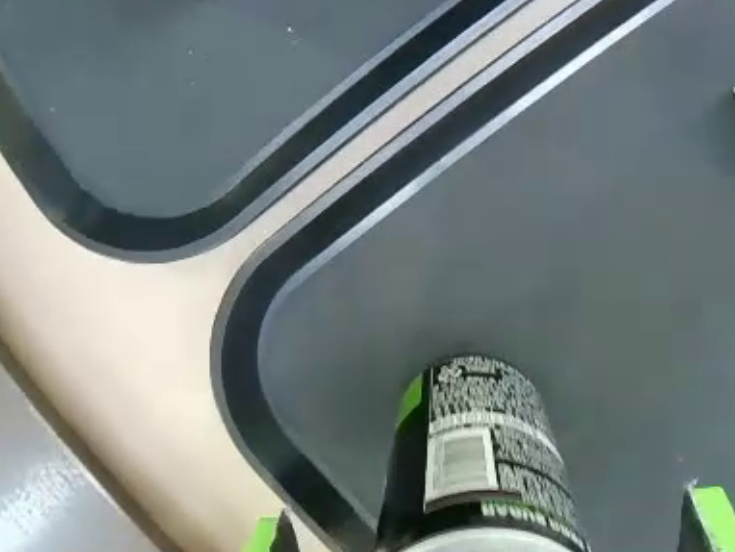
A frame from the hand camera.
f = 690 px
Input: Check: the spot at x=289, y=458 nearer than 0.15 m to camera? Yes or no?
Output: no
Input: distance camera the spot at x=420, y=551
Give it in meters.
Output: 0.126 m
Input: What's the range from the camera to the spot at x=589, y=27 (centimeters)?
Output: 21.3 cm
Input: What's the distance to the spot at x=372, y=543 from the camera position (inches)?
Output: 10.2 in
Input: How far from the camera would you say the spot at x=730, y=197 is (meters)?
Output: 0.218 m
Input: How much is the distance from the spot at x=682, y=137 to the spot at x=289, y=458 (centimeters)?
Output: 18.3 cm
